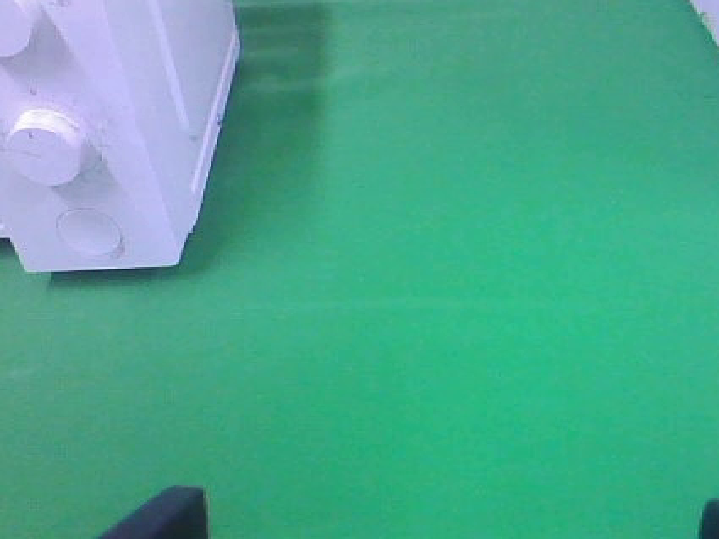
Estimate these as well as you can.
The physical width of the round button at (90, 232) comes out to 0.035 m.
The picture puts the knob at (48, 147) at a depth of 0.440 m.
